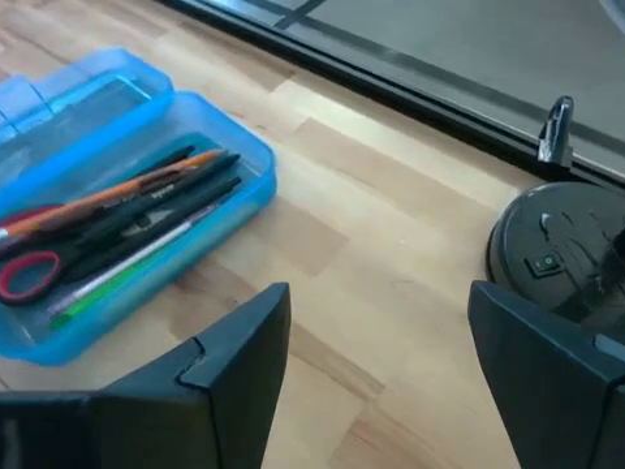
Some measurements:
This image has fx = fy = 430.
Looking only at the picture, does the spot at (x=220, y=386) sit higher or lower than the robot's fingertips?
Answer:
Lower.
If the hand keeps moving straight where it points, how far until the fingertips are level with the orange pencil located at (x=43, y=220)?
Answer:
18.4 centimeters.
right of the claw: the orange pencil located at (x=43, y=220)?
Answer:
Nope.
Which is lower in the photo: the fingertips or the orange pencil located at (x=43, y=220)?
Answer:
The fingertips.
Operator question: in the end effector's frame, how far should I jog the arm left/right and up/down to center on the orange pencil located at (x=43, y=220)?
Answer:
Left by 22.6 centimeters / down by 4.0 centimeters.
